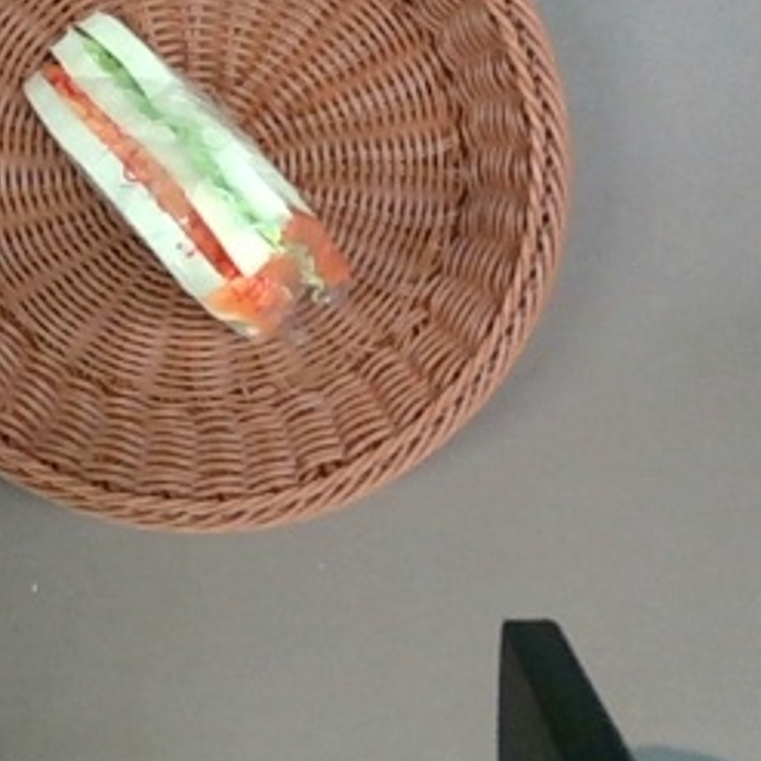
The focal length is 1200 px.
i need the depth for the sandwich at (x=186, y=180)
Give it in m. approximately 0.420 metres
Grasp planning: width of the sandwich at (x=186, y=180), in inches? approximately 2.0 inches
